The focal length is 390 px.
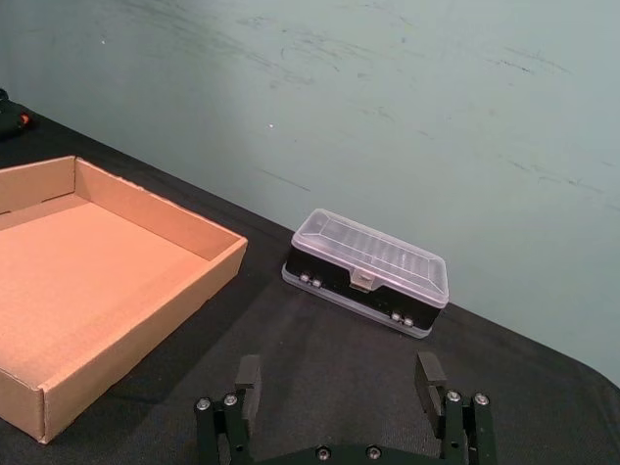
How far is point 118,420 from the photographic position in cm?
21.6

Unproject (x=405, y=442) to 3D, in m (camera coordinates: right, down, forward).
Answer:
(0.066, 0.146, 0.265)

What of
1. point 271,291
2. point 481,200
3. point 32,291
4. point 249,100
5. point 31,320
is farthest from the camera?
point 249,100

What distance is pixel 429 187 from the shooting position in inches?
26.15

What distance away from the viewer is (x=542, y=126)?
1.888ft

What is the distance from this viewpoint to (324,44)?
64.0 cm

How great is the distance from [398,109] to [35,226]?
20.82 inches

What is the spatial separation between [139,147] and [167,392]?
73.0 cm

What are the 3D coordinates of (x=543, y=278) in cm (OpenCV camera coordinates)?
(39.7, 7.8, 65.2)

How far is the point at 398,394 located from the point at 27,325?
10.47 inches

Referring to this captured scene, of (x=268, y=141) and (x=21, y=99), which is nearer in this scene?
(x=268, y=141)

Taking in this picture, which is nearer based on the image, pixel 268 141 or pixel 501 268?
pixel 501 268

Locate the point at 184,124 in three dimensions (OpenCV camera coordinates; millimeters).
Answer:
(-256, -220, 786)

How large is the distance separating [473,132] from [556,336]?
15.50 inches

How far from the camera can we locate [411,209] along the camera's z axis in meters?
0.689

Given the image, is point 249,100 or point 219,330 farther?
point 249,100

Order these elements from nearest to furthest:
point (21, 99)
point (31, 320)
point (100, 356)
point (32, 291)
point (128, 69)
1. point (100, 356)
2. point (31, 320)
3. point (32, 291)
4. point (128, 69)
5. point (21, 99)

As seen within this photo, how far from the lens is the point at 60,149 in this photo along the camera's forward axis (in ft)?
1.541

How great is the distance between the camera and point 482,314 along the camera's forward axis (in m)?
0.716

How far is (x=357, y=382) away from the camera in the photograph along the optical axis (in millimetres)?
298

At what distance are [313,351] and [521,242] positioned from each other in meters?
0.490

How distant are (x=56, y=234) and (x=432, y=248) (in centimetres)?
57.8

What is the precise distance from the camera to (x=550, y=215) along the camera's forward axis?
61.4cm
